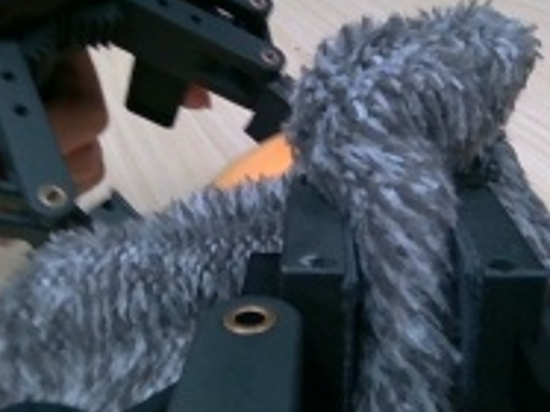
The picture puts the spot at (154, 178) at a depth of 36cm.
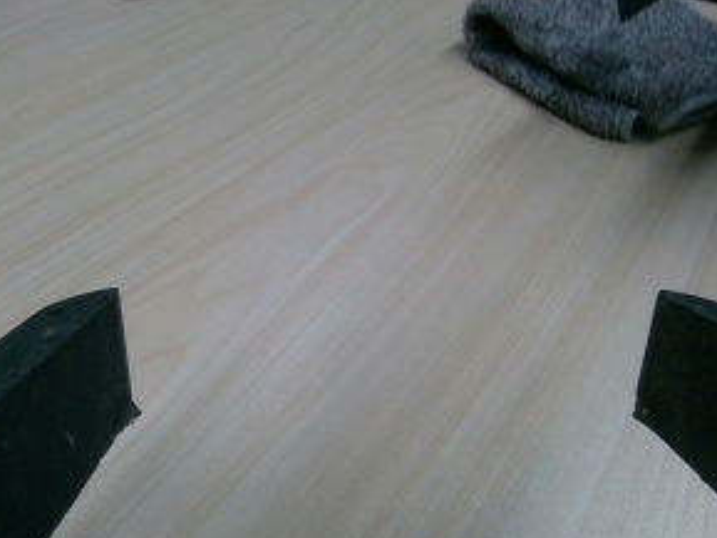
The picture puts the spot at (564, 167) at a depth of 26cm.
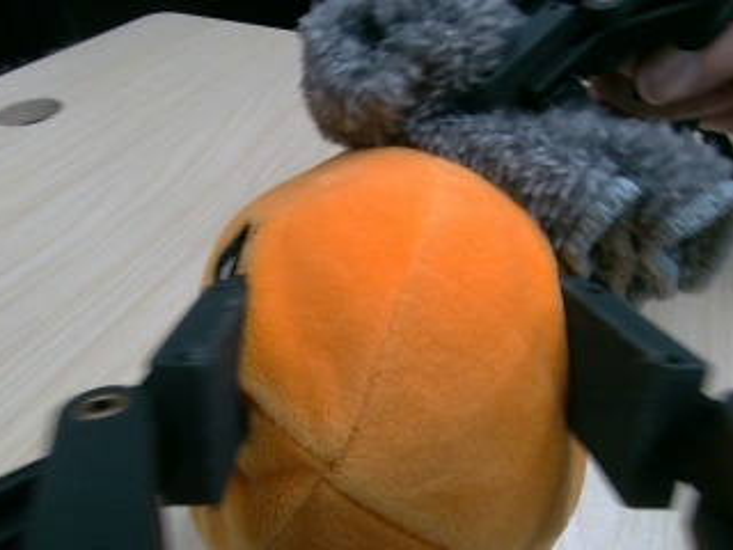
The picture puts the spot at (491, 466) at a depth of 8cm.
